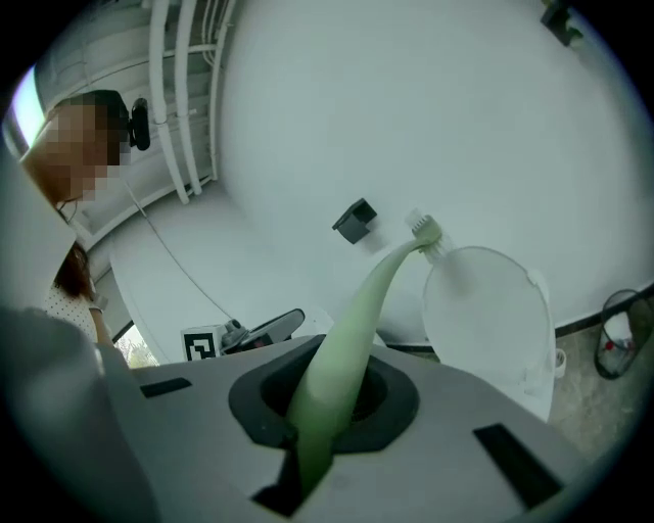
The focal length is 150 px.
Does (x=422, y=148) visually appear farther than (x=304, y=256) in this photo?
No

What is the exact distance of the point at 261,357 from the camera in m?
0.071

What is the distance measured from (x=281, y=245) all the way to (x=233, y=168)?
2.920 feet

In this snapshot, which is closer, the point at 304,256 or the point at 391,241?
the point at 391,241

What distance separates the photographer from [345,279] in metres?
1.072

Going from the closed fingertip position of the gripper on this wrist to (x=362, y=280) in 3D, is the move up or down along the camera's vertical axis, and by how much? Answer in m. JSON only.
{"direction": "down", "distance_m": 0.070}

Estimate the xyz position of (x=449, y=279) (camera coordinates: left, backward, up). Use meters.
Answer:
(-0.304, -0.331, -0.046)

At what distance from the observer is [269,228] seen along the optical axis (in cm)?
137.8

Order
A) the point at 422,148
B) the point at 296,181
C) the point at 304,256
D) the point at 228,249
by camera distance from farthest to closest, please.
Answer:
the point at 228,249, the point at 304,256, the point at 296,181, the point at 422,148

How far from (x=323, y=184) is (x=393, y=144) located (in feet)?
1.277

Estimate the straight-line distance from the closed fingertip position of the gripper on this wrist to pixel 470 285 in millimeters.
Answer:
393

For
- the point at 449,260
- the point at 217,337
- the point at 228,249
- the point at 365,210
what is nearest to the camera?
the point at 217,337

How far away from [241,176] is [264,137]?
56.0 cm

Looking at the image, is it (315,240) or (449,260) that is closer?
(449,260)

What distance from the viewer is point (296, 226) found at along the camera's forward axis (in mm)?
1085

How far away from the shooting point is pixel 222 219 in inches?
59.34

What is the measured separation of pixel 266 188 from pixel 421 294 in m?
1.242

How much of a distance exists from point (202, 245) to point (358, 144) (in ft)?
5.373

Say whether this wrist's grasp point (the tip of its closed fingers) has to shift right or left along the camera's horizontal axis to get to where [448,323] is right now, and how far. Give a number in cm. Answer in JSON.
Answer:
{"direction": "right", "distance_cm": 35.3}

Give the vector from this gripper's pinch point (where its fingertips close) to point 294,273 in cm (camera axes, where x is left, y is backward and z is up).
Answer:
(33.9, -147.7, -7.4)

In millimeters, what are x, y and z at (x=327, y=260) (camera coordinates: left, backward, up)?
(4, -1084, 0)

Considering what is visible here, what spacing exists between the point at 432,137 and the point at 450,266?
0.403 meters

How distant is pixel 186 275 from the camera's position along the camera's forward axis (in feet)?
3.821

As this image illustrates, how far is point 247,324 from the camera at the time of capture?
126.7cm

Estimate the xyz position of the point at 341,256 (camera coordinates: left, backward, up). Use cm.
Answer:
(-8.6, -96.8, 2.6)

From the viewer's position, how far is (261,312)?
4.466 feet

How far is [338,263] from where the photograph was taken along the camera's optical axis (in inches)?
40.21
